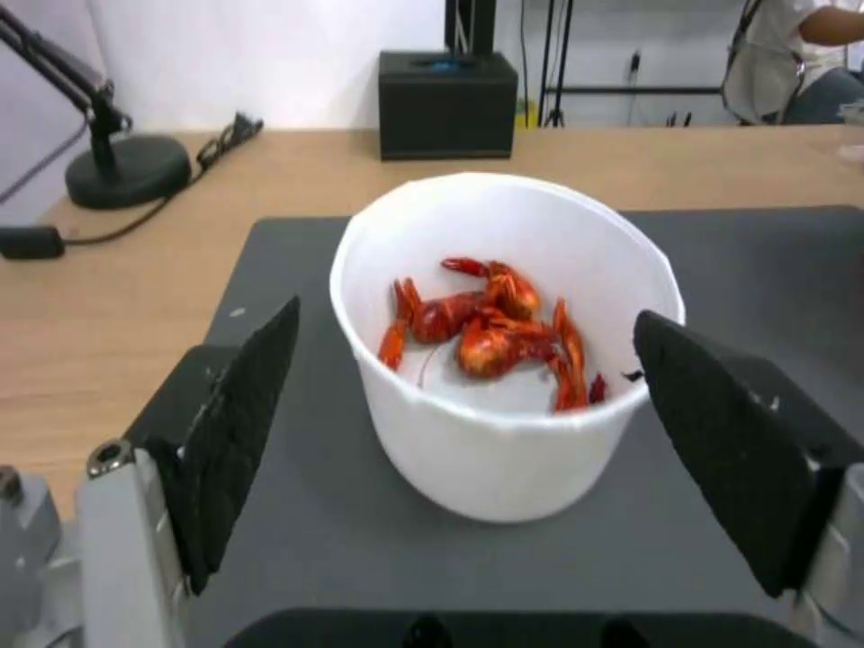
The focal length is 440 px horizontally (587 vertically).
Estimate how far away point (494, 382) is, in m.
0.36
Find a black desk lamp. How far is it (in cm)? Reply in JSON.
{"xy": [127, 172], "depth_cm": 55.9}
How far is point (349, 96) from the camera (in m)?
0.73
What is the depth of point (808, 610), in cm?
7.4
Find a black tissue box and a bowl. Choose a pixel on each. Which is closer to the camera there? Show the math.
Black tissue box: at (445, 106), depth ≈ 63.0 cm
Bowl: at (484, 448), depth ≈ 24.0 cm
Comparison: 24.0 < 63.0
Closer: bowl
